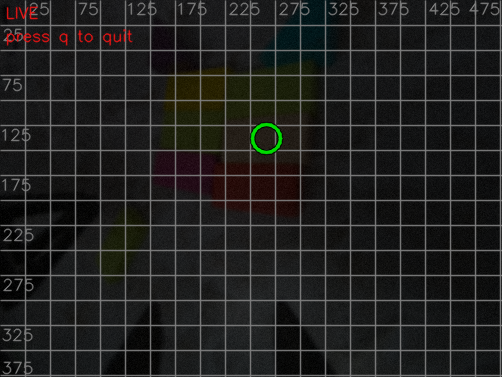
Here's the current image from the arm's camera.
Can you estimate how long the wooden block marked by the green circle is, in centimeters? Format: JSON {"result_cm": 6.0}
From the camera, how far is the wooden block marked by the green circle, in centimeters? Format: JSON {"result_cm": 16.7}
